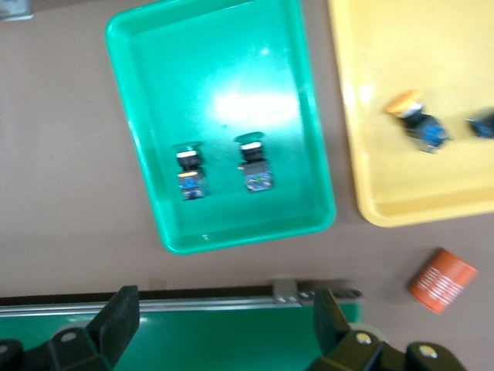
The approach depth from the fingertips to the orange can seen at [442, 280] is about 223 mm.
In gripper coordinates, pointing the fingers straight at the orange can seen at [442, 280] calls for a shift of 274 mm to the right and 94 mm down.
